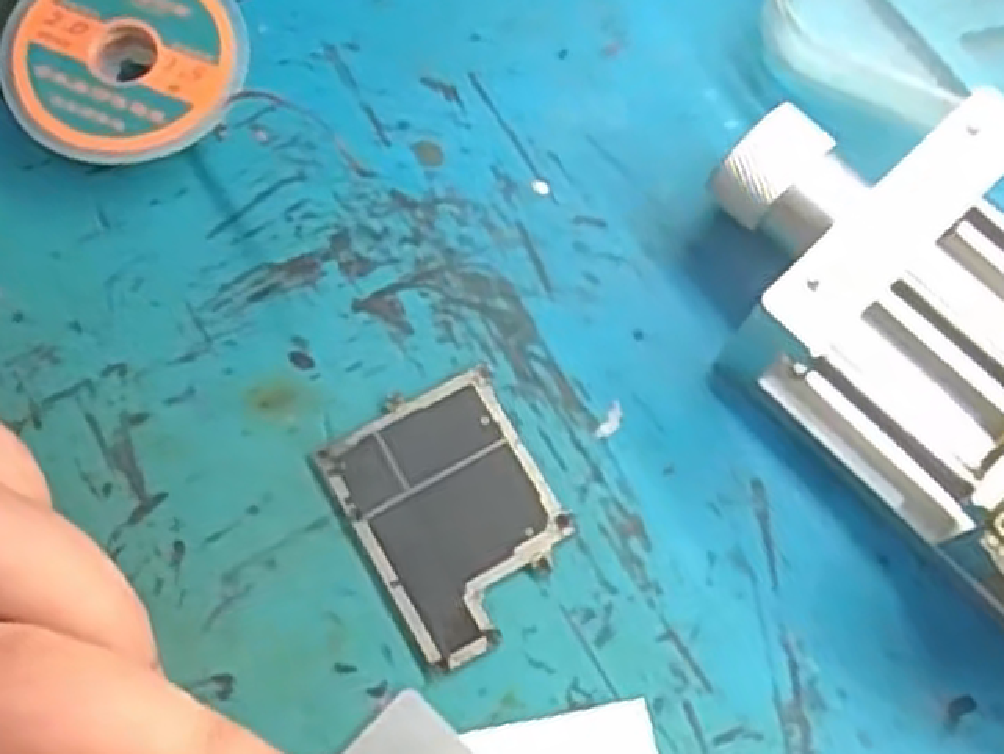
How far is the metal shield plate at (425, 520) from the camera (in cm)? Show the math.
Edges: (359, 427), (487, 650)
Actual size ≈ 4.4 cm
Size in pixels = √((487 − 359)² + (650 − 427)²) = 257 px
Focal length ≈ 1220 px
Depth = focal length × actual size ÷ size in pixels = 1220 × 4.4 ÷ 257 = 20.9 cm
